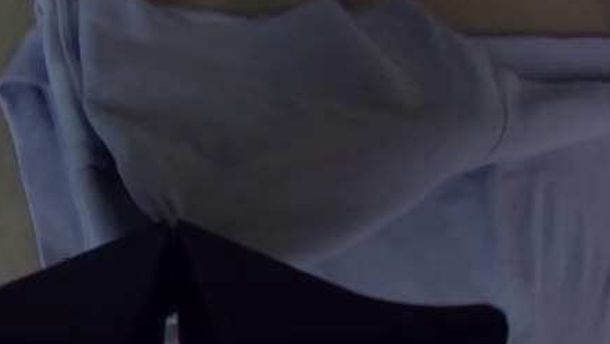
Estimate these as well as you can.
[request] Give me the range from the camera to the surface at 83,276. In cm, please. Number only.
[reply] 6.6
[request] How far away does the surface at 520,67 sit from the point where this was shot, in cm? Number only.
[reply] 30.9
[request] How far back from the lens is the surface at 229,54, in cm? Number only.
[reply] 20.5
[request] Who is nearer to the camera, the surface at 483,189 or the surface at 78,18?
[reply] surface at 78,18
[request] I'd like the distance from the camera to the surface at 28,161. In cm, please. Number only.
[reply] 16.9
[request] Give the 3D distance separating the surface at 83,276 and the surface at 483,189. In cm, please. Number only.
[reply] 23.6
